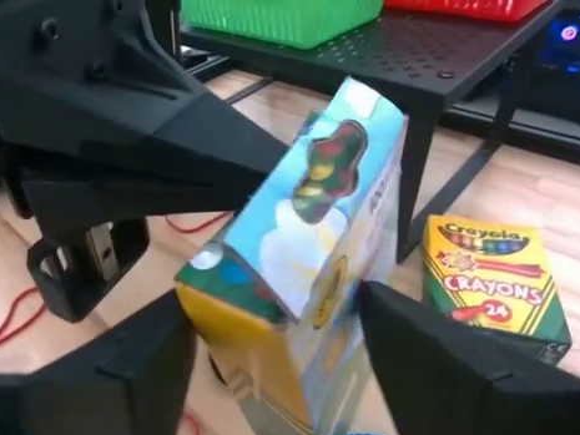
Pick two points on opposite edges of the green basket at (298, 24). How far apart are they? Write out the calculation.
Physical span: about 13.3 cm
Opposite edges: (190, 24), (361, 24)
Apparent span = 361 - 190 = 171 px
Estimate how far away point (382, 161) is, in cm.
9.1
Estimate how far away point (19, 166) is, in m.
0.121
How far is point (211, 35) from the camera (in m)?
0.307
